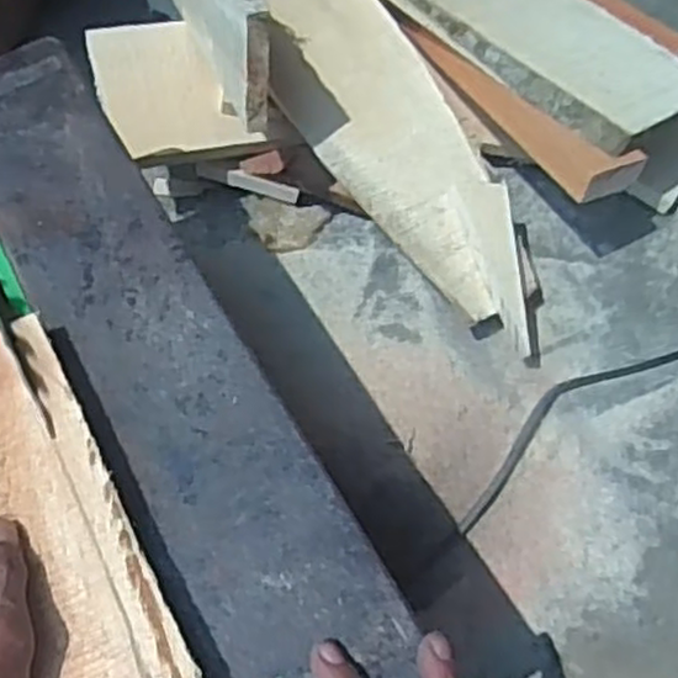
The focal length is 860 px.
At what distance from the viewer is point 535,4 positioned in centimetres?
79.1

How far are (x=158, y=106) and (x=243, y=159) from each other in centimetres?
9.0

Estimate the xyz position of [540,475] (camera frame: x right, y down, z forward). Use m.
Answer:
(0.157, 0.107, 0.693)

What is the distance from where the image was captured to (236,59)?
2.171ft

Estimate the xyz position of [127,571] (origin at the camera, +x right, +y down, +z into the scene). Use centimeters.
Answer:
(-9.9, 10.8, 39.8)

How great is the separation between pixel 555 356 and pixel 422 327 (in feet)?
0.376

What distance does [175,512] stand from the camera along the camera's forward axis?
43.7 centimetres

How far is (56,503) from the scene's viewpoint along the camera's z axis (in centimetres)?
41.5

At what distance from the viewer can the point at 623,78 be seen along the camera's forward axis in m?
0.731

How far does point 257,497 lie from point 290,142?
42.0 cm

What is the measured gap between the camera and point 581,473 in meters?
0.696

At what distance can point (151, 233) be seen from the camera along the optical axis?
0.522 m

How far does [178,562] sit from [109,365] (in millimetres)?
120

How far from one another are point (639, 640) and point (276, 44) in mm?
567

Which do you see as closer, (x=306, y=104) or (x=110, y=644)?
(x=110, y=644)

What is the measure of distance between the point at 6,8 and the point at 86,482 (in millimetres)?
716

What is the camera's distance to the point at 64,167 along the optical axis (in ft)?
1.801

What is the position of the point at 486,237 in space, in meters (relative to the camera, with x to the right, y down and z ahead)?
(0.122, -0.086, 0.735)

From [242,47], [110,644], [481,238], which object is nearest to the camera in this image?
[110,644]

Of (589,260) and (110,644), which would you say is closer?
(110,644)

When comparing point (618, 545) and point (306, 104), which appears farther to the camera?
point (306, 104)

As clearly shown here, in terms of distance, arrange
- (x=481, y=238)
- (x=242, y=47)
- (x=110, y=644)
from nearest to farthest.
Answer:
(x=110, y=644)
(x=242, y=47)
(x=481, y=238)

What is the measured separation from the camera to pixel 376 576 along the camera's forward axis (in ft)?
1.379
